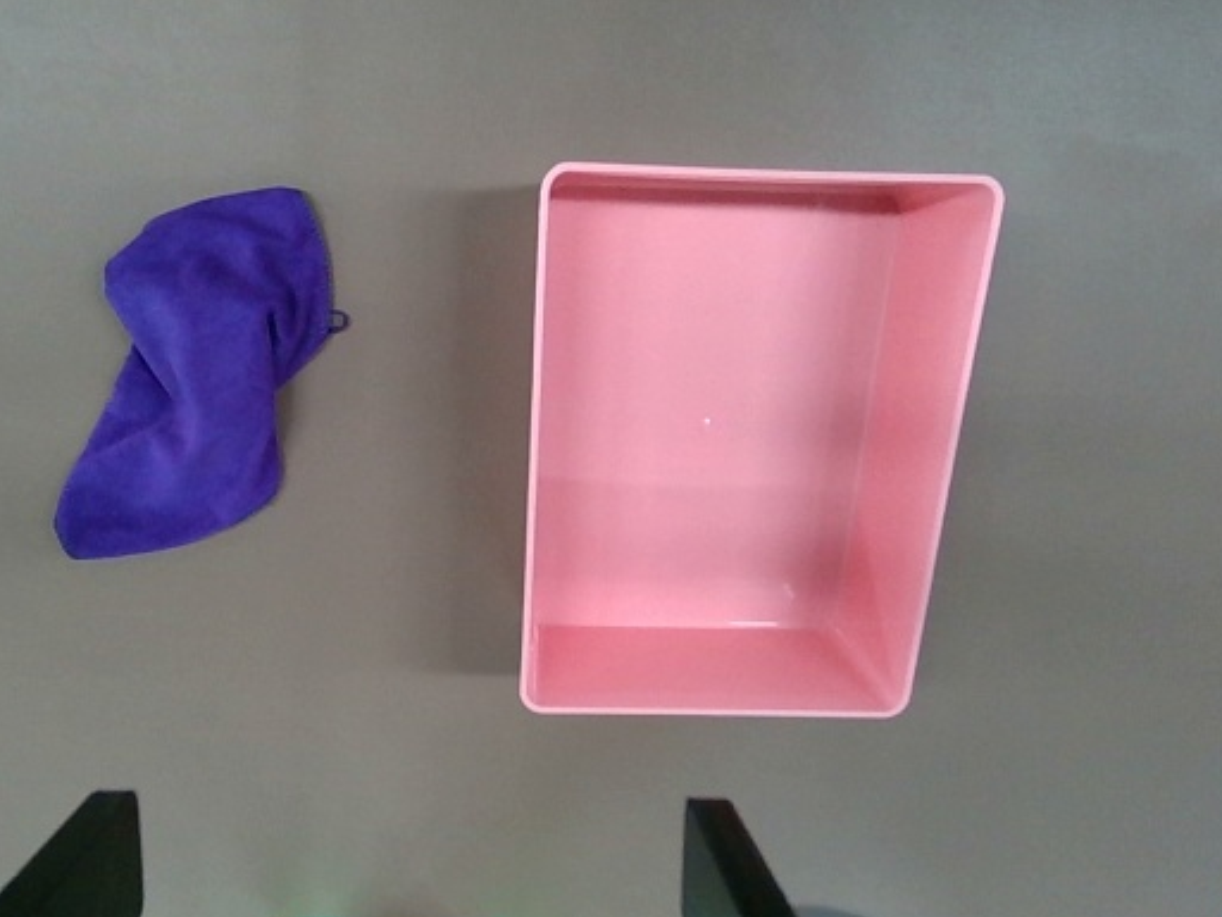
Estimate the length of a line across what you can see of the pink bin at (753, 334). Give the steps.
True size: about 25.2 cm
Edge pixels: (533, 435), (954, 451)
Size in pixels = sqrt((954 - 533)^2 + (451 - 435)^2) = 421 px
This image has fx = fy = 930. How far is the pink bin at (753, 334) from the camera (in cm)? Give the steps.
Distance = focal length * true size / size in pixels = 930 * 25.2 / 421 = 55.7 cm
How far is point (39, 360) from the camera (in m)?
0.601
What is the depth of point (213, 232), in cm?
55.8
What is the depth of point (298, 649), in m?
0.667
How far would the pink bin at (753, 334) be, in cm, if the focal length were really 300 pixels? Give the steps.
Distance = focal length * true size / size in pixels = 300 * 25.2 / 421 = 18.0 cm
